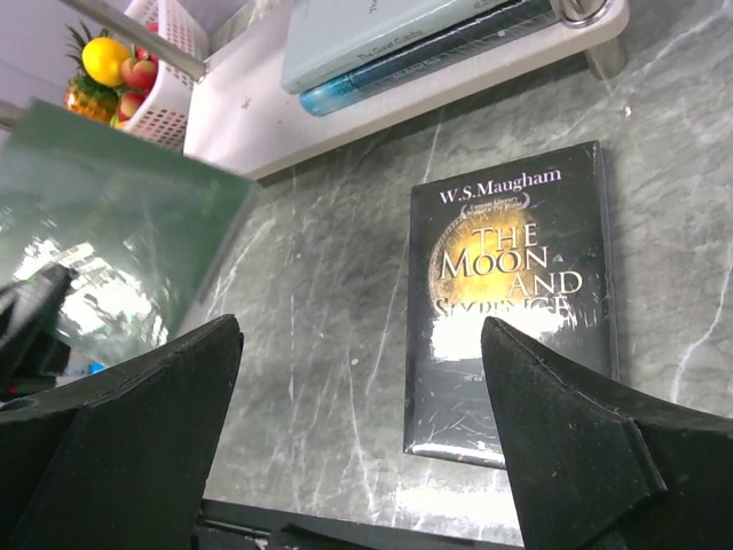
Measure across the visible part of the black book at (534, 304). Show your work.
Actual size ≈ 14.8 cm
Endpoints: (408, 304), (612, 304)
Apparent size = 612 − 408 = 204 px
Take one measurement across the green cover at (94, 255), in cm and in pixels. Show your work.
Actual size ≈ 14.9 cm
Endpoints: (62, 339), (139, 140)
Apparent size = √((139 − 62)² + (339 − 140)²) = 213 px
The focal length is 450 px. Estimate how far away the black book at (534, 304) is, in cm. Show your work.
Distance from the camera = focal length × actual size ÷ apparent size = 450 × 14.8 ÷ 204 = 32.6 cm
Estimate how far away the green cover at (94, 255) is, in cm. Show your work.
Distance from the camera = focal length × actual size ÷ apparent size = 450 × 14.9 ÷ 213 = 31.5 cm
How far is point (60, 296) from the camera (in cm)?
30.6
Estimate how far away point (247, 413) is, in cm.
49.3
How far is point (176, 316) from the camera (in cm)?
29.0
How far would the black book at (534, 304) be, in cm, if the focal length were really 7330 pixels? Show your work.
Distance from the camera = focal length × actual size ÷ apparent size = 7330 × 14.8 ÷ 204 = 531.8 cm
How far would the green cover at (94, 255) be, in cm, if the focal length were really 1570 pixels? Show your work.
Distance from the camera = focal length × actual size ÷ apparent size = 1570 × 14.9 ÷ 213 = 109.8 cm
